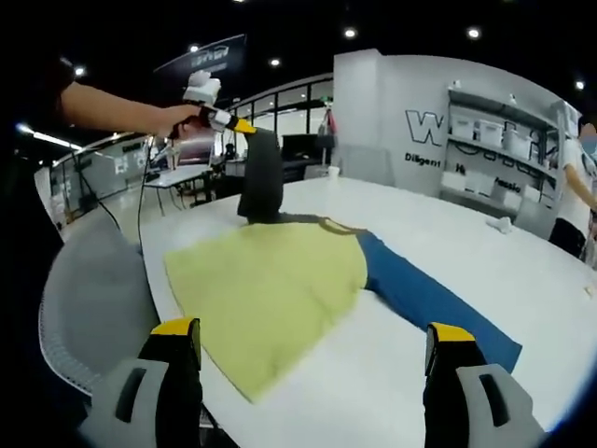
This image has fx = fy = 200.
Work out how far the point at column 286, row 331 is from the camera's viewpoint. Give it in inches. 8.9 in
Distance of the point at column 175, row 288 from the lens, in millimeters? 278 mm
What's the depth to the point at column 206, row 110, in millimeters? 296 mm
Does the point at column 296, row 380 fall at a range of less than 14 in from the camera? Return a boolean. True
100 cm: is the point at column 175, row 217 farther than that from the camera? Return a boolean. False
